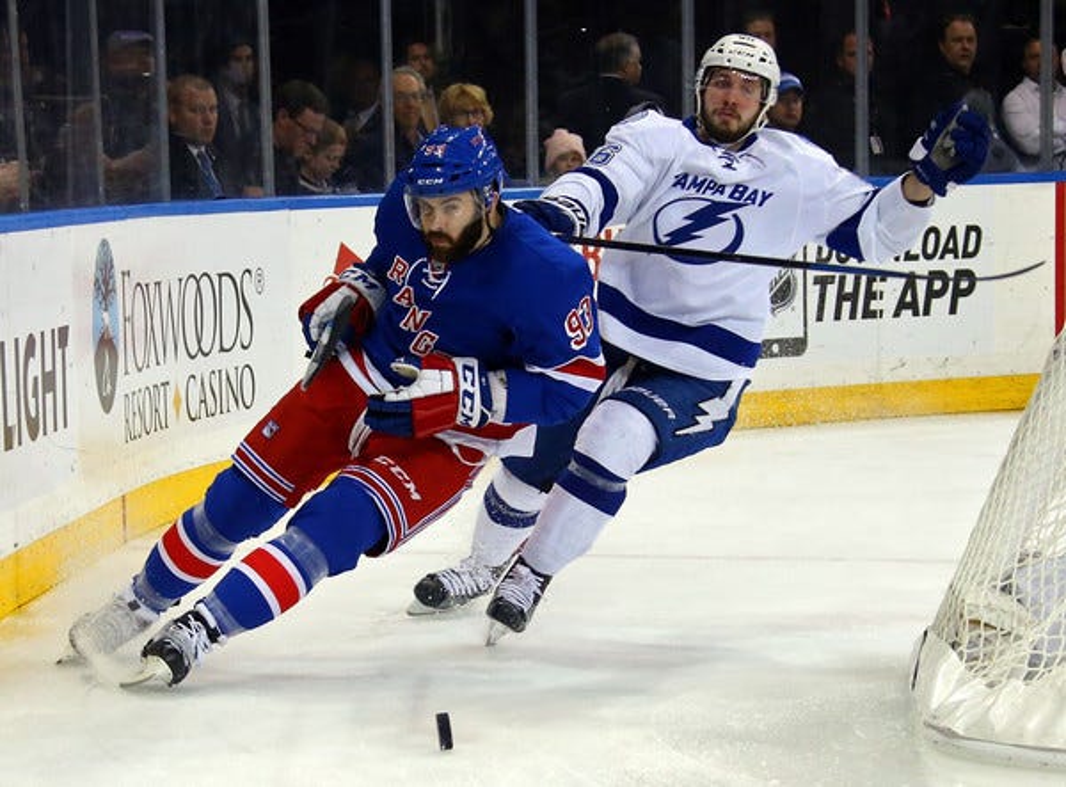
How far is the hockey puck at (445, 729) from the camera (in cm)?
651.2
